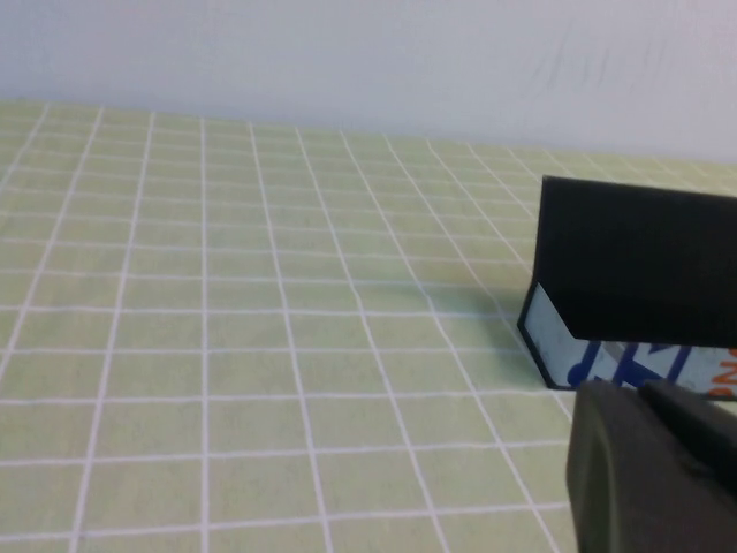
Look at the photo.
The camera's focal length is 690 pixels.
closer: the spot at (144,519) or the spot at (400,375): the spot at (144,519)
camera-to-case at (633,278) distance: 43.7cm
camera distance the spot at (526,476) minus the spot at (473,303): -14.1cm
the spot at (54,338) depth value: 37.8cm
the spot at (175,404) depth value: 34.5cm
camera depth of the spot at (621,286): 43.5cm
